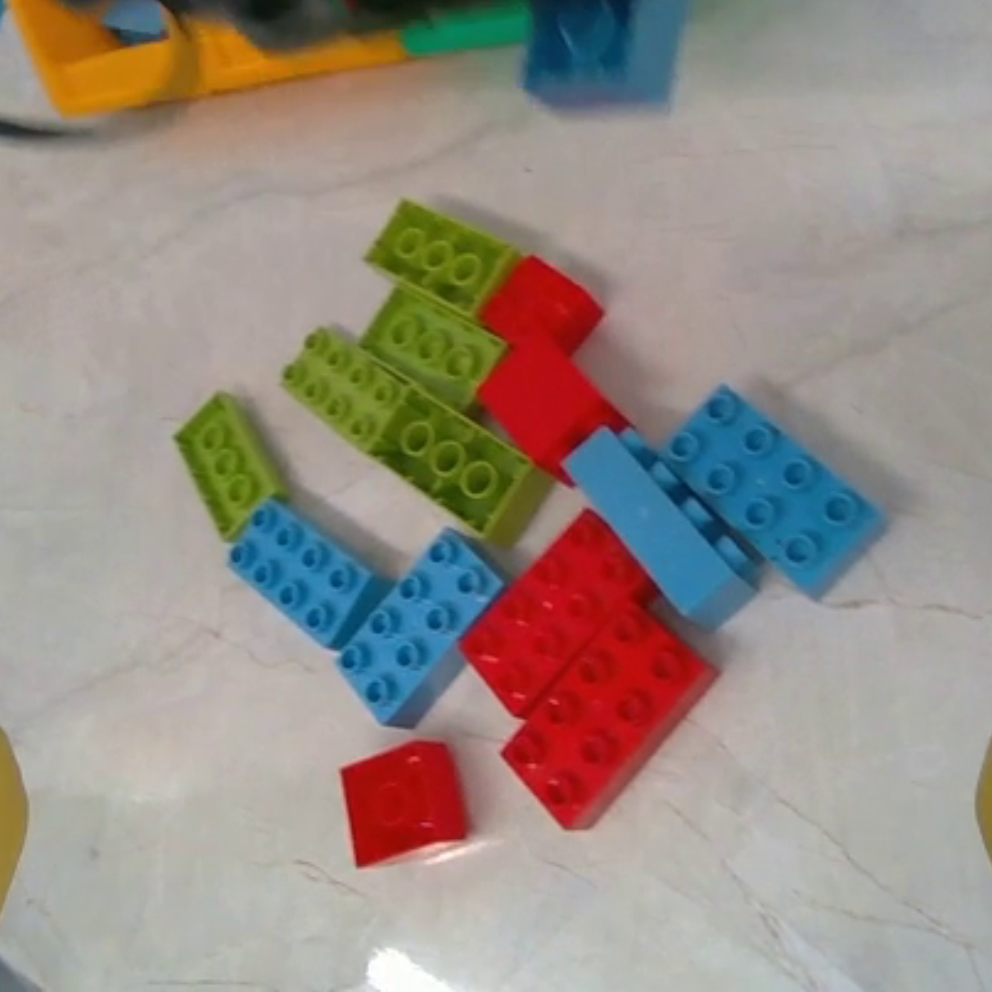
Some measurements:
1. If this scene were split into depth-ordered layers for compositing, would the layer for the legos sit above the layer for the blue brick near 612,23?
no
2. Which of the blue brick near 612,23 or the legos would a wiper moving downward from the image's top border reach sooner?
the blue brick
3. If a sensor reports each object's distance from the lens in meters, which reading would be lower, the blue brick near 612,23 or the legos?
the blue brick
